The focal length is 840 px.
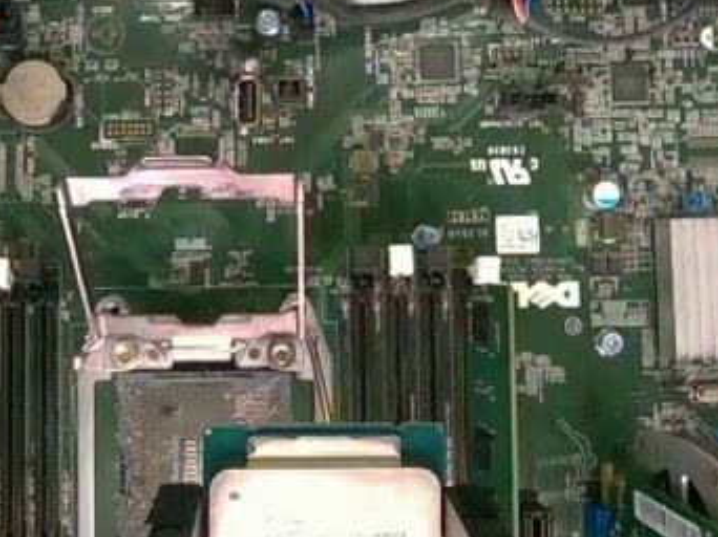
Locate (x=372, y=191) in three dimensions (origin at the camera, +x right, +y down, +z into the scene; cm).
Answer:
(0.4, -2.3, 25.2)

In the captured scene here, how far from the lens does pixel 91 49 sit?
24.4cm

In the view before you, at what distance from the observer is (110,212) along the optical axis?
9.65 inches

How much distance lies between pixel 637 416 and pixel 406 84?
0.394 ft

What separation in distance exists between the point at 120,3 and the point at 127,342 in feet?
0.340

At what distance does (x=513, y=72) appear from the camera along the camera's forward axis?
0.839ft

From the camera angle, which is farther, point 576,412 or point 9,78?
point 576,412

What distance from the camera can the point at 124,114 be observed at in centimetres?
24.6

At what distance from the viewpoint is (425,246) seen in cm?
24.4

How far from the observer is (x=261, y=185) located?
0.247 meters

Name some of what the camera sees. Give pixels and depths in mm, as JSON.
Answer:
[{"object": "socket", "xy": [158, 443], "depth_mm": 245}]

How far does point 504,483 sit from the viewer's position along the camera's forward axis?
22.9 cm

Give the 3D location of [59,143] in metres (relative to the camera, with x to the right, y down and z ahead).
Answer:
(-0.091, -0.038, 0.244)

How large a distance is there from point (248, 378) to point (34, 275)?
6.9 cm

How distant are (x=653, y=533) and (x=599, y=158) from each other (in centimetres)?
10.6

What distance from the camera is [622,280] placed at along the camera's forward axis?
259 millimetres

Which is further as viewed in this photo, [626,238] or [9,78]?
[626,238]
